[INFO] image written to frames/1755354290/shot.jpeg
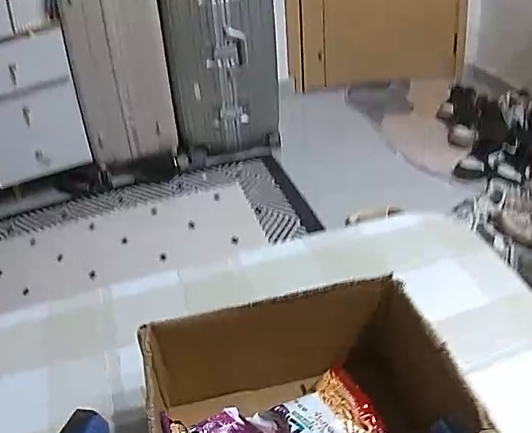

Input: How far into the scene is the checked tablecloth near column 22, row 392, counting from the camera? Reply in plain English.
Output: 416 millimeters, roughly.
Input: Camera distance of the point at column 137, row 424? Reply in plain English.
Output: That's 385 millimeters.
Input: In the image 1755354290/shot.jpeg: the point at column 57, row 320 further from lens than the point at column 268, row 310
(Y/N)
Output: Y.
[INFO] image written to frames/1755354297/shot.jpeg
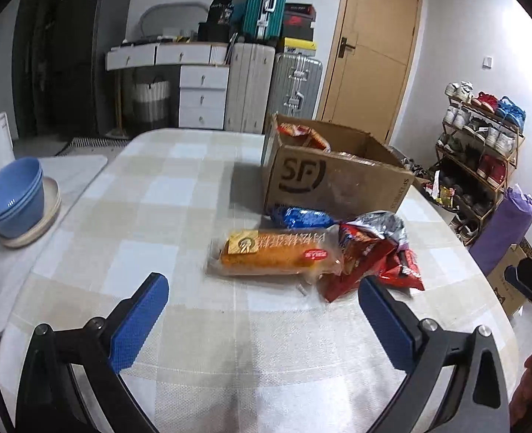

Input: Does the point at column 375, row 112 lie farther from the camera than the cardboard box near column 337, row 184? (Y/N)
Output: Y.
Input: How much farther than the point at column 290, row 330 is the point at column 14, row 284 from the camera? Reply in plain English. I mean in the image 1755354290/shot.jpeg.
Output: Around 918 millimeters deeper.
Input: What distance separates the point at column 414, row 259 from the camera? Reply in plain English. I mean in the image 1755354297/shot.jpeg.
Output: I'd estimate 252 millimeters.
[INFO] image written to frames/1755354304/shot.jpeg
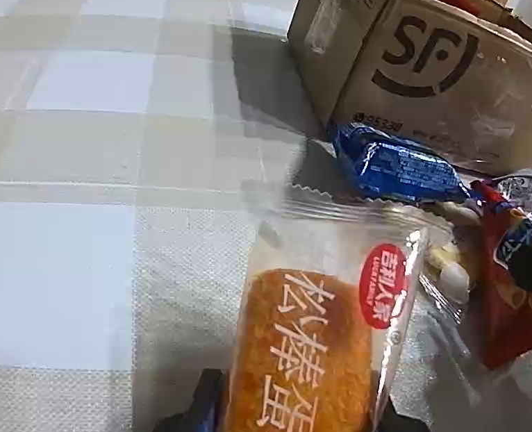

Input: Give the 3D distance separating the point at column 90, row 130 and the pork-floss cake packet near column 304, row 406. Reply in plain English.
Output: Estimated: 185 millimeters.
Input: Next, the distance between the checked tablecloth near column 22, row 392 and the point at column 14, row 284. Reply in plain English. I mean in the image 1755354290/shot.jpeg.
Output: Close to 1023 millimeters.
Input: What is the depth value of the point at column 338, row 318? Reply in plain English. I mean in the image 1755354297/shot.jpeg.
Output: I'd say 222 millimeters.
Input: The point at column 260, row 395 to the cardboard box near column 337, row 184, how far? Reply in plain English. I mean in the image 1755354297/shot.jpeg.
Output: About 279 millimeters apart.
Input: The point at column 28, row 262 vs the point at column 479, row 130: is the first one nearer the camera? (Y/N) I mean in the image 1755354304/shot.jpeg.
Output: Y.
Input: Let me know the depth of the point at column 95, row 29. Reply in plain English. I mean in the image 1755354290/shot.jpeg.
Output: Approximately 1441 millimeters.
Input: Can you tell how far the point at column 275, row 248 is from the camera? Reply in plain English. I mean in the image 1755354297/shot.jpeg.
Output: Its depth is about 238 millimeters.
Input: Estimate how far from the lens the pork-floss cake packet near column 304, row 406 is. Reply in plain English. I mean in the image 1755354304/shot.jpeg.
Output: 89 millimeters from the camera.
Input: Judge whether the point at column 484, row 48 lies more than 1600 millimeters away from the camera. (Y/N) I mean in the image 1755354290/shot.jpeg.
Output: Y.
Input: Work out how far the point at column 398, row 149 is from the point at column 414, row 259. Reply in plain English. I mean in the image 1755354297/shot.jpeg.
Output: It comes to 2830 millimeters.
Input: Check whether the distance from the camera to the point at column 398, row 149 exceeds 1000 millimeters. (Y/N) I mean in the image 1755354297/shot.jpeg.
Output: Y.
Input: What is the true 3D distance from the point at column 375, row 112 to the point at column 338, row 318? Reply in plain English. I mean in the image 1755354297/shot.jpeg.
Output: I get 2760 millimeters.
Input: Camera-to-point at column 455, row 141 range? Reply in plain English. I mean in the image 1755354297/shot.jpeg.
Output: Approximately 1380 millimeters.
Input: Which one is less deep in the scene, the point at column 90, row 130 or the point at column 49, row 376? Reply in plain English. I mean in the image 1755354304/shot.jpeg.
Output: The closer one is the point at column 49, row 376.
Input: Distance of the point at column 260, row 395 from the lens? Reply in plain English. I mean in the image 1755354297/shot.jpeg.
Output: The depth is 150 millimeters.
